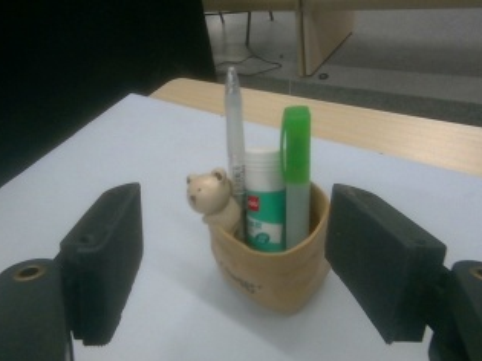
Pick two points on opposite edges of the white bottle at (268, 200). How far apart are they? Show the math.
Actual span ≈ 2.3 cm
Opposite edges: (247, 200), (283, 200)
Span in pixels = 283 - 247 = 36 px
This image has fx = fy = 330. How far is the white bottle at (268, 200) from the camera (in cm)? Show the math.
Depth = focal length * actual span / span in pixels = 330 * 2.3 / 36 = 21.1 cm
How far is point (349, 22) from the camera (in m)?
1.88
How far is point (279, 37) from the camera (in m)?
2.13
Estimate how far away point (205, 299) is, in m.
0.26
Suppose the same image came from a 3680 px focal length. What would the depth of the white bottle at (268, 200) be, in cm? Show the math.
Depth = focal length * actual span / span in pixels = 3680 * 2.3 / 36 = 235.1 cm
